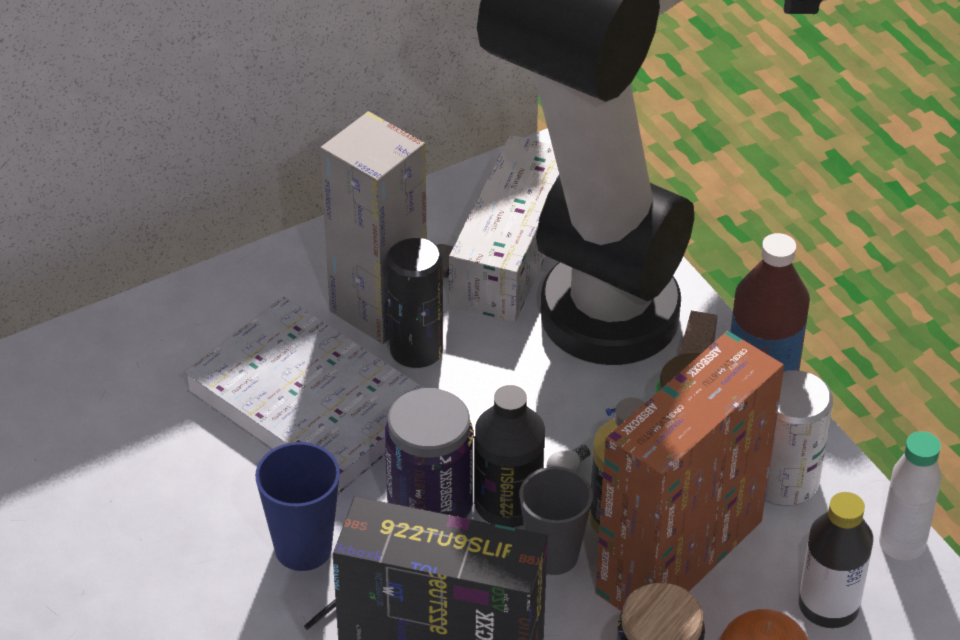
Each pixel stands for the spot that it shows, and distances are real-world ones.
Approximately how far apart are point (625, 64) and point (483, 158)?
57.2 centimetres

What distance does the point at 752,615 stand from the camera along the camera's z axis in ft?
6.53

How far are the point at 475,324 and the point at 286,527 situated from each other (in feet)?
1.20

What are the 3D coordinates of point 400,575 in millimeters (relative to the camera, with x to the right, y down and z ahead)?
(-63, 204, 1853)

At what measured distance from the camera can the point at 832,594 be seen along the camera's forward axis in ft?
6.67

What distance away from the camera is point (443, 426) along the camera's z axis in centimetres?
207.1

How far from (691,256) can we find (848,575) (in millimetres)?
1468

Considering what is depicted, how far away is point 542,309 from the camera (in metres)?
2.31

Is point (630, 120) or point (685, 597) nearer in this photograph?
point (685, 597)

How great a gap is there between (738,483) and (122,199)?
0.72 m

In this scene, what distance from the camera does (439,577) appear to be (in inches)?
72.53

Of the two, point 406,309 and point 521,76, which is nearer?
point 406,309

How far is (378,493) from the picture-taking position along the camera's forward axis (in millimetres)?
2175

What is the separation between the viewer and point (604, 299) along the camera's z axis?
2263mm

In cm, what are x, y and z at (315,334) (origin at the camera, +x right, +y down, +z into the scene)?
(-16.1, 1.4, 228.1)

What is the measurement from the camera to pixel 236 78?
2.34 meters

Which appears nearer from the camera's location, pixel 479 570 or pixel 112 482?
pixel 479 570

